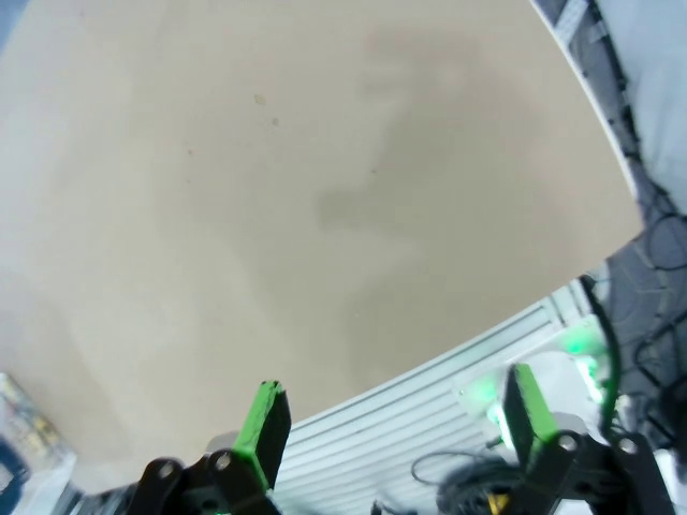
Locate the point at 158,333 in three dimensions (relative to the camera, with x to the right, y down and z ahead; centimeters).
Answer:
(-20.5, 7.4, 38.9)

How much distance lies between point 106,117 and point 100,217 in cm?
10.0

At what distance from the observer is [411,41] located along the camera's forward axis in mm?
259

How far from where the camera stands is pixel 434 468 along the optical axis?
1.982 ft

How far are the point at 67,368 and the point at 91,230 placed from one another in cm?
24.1

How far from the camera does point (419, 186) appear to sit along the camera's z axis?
31.3 centimetres

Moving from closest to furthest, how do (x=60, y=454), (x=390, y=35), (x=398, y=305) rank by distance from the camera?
(x=390, y=35), (x=398, y=305), (x=60, y=454)

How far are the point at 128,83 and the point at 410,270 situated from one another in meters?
0.304

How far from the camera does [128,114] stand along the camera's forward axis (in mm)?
283

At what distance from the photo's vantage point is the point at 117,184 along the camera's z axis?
312mm

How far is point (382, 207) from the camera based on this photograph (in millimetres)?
322

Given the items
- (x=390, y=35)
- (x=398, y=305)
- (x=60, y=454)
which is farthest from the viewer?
(x=60, y=454)

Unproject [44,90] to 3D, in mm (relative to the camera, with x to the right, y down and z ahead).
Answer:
(-290, -169, 265)

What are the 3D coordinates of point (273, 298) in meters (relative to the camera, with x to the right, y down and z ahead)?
(-0.068, 0.032, 0.365)

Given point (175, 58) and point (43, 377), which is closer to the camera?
point (175, 58)

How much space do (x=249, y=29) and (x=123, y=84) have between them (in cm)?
12.0

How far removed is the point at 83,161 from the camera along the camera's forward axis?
0.301m

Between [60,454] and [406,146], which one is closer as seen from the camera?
[406,146]

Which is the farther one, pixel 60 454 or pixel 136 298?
pixel 60 454

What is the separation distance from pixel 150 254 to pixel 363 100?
0.243 meters

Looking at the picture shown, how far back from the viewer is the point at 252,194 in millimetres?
318

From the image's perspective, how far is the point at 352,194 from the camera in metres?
0.317

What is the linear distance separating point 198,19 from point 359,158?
0.177m
